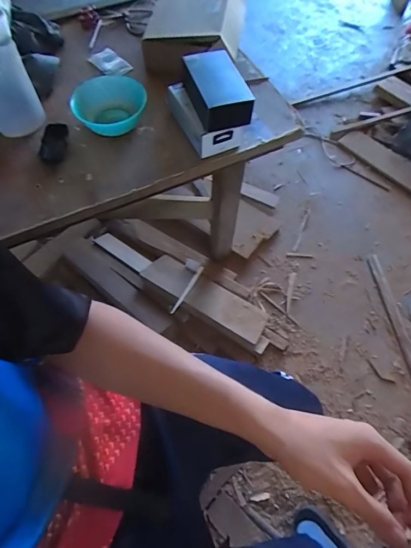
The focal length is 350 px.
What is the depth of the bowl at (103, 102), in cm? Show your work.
Edge pixels: (69, 104), (146, 104)
Actual span ≈ 17.4 cm
Span in the image = 146 - 69 = 77 px
Depth = focal length * actual span / span in the image = 350 * 17.4 / 77 = 79.1 cm
